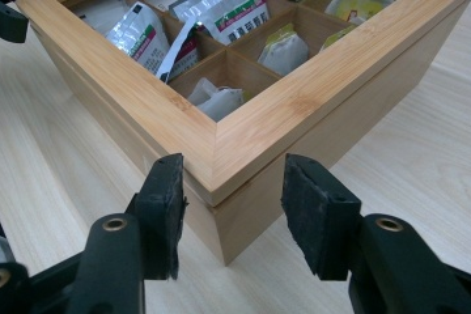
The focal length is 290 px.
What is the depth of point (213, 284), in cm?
16.7
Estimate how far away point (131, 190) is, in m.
0.212
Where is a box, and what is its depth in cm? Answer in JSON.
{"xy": [312, 110], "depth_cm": 10.8}
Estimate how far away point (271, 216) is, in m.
0.174
